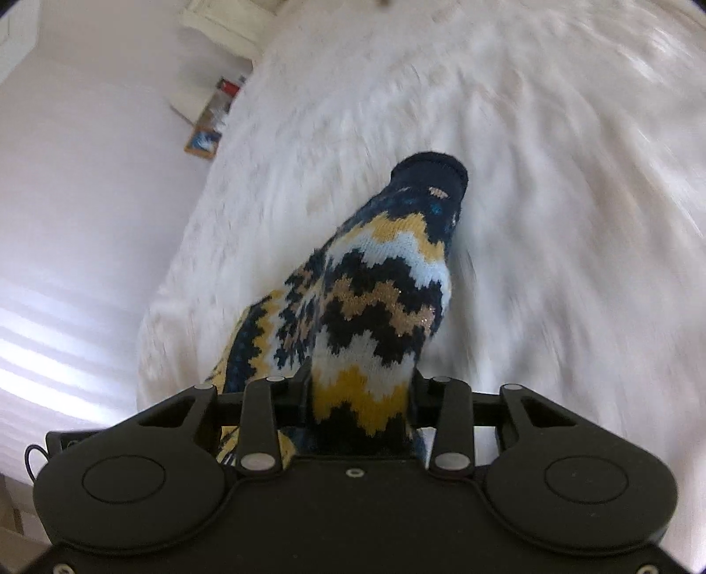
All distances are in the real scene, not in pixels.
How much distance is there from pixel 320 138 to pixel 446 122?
7.65 inches

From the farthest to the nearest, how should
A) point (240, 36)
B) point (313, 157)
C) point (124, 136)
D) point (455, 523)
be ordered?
point (124, 136) > point (240, 36) > point (313, 157) > point (455, 523)

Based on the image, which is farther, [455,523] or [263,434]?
[263,434]

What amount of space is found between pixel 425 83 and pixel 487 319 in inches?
8.92

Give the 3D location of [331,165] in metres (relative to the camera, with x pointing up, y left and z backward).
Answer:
(0.132, 0.028, -0.321)

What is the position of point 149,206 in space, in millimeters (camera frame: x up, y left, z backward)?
(407, 980, -1278)

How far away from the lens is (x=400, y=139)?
0.827 feet

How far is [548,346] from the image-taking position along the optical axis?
0.127 meters

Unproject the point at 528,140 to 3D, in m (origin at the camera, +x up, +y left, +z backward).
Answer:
(0.088, -0.098, -0.156)

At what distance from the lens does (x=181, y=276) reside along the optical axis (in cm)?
65.1

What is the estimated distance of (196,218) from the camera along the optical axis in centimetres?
75.6

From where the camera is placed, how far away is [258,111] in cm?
68.0

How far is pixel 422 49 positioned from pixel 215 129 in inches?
55.91

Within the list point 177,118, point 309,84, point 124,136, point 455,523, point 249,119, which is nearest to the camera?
point 455,523

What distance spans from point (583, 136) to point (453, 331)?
0.428 feet

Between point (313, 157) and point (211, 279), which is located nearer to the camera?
point (313, 157)

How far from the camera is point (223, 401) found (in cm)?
8.8

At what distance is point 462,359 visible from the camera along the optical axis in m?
0.154

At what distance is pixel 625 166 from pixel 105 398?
1.592 meters

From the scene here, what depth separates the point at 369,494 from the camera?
0.050 m

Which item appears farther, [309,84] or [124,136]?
[124,136]

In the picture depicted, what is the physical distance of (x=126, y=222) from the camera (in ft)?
3.915

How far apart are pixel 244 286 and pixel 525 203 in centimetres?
34.6
